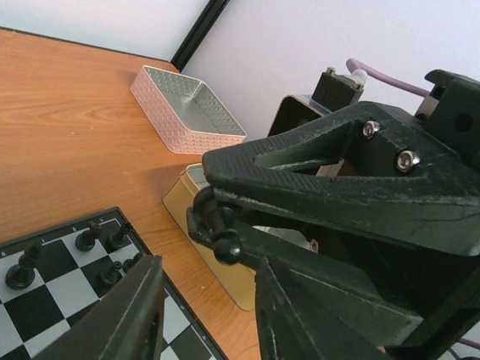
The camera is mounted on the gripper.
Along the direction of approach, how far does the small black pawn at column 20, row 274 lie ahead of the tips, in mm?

107mm

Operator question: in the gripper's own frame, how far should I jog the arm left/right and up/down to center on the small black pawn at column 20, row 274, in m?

Left: 0.137m; down: 0.106m

